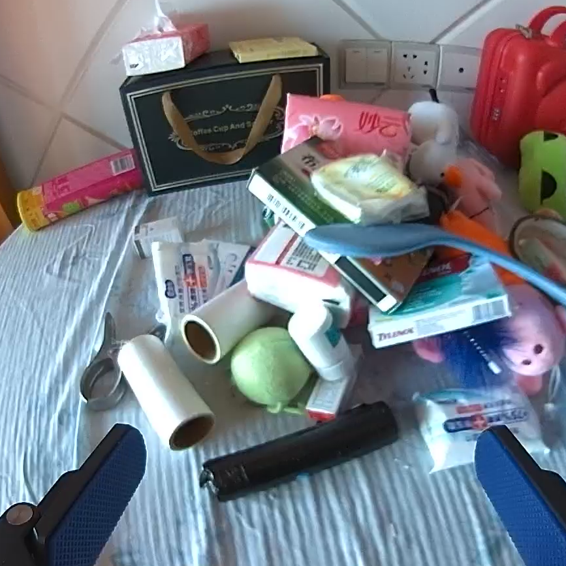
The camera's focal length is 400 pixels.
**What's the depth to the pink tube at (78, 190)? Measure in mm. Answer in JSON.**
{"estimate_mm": 510}

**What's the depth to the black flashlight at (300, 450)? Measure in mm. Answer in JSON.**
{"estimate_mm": 287}

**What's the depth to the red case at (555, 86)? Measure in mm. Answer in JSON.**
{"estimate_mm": 449}

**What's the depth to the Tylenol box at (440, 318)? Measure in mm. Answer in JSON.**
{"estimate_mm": 285}

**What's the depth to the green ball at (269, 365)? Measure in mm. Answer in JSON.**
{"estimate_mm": 313}

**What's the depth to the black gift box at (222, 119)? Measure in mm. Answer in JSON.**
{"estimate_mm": 492}

